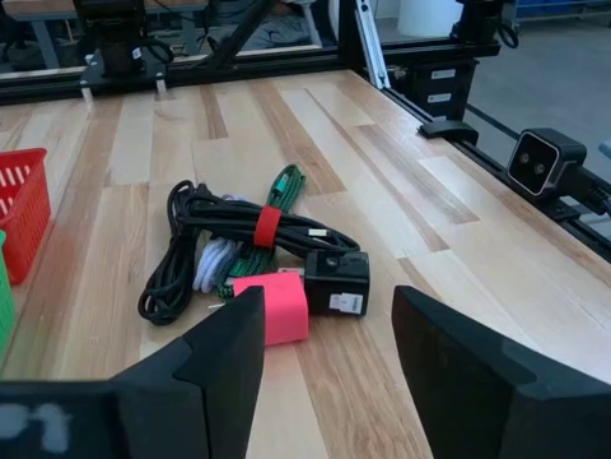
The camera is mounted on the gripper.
Question: quick q: the surface at 371,388 under 20 inches from the cam? True or false?
Answer: True.

Question: Guess how far the surface at 535,172 is from the lens.
Answer: Approximately 13.6 inches.

Question: Does the surface at 75,307 appear closer to the camera than the surface at 365,397 in this picture? True or false?
Answer: False.

Question: How do the surface at 351,292 and the surface at 91,36 compare, which is closer to the camera?
Answer: The surface at 351,292.

Question: Checking: how far is the surface at 559,357 from my camera right now?
Answer: Approximately 9.1 inches.

